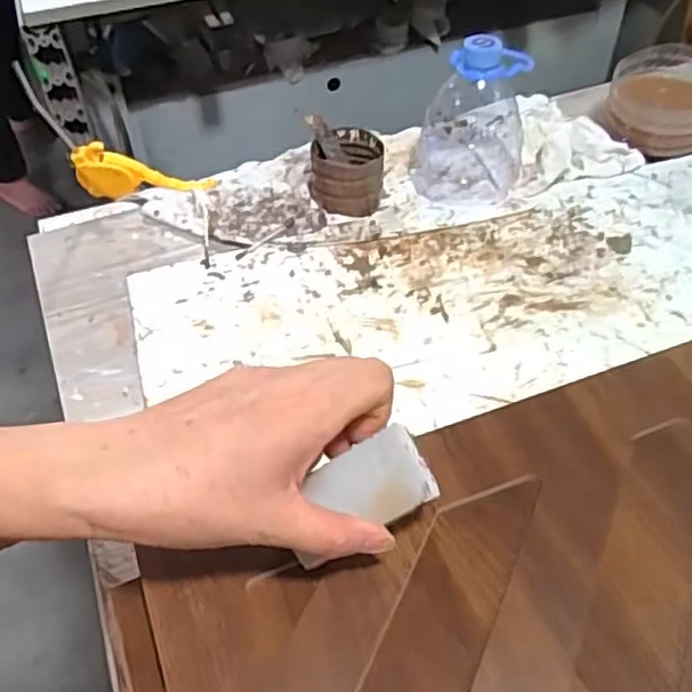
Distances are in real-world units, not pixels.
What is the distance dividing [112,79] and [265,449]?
1.47 m

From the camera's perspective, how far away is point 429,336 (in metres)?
0.56

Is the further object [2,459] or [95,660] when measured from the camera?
[95,660]

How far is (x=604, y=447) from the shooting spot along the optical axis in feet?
1.22

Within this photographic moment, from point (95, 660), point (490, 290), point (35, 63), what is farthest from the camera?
point (95, 660)

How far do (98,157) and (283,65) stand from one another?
105.2 cm

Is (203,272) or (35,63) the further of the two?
(35,63)

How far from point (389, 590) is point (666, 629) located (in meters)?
0.12

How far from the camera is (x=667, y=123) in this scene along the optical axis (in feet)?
2.27

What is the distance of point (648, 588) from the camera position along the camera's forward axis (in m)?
0.33

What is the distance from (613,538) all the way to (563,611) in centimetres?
4.6

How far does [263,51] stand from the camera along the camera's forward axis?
5.331 feet

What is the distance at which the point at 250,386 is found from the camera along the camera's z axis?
0.29m

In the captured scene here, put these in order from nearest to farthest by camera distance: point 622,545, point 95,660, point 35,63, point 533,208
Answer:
1. point 622,545
2. point 533,208
3. point 35,63
4. point 95,660

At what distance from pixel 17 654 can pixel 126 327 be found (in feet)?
3.37

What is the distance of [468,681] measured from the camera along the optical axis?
0.988ft

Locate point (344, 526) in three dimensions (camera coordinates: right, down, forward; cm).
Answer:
(-0.1, 7.4, 29.7)

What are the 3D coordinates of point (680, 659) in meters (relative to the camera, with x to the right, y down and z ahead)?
(0.142, 0.133, 0.307)

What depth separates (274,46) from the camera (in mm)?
1610

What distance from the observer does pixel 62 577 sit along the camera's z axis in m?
1.39

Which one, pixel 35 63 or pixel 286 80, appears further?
pixel 286 80

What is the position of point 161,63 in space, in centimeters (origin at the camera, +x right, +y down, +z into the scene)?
(-41.0, -62.6, 163.6)

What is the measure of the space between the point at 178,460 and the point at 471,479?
0.510 feet
